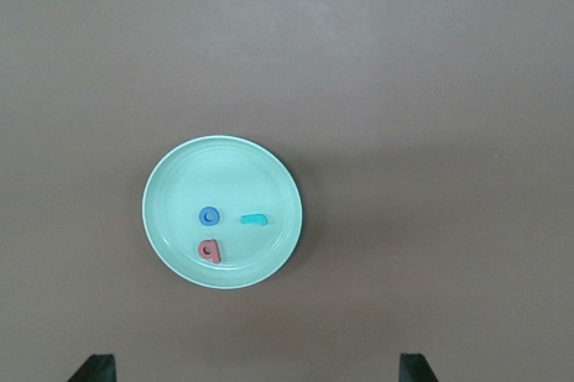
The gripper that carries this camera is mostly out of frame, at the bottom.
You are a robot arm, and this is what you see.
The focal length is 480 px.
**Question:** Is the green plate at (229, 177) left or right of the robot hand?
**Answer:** Left, no doubt.

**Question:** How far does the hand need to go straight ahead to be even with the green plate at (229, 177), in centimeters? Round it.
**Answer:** 44 cm in the pointing direction.

